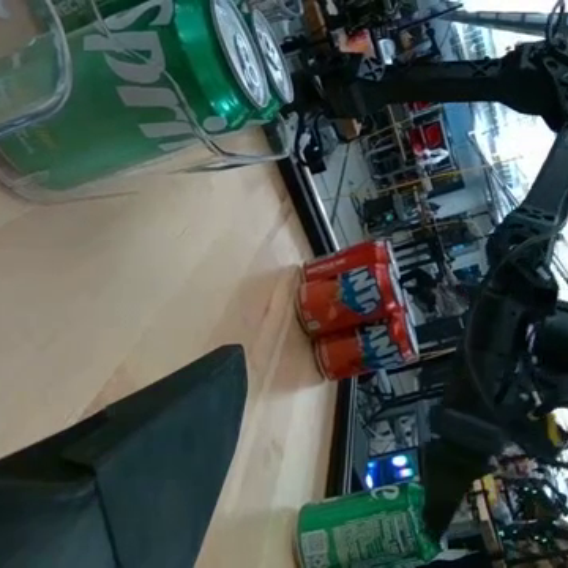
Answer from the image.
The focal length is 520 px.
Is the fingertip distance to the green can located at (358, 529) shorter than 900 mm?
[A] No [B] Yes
[B]

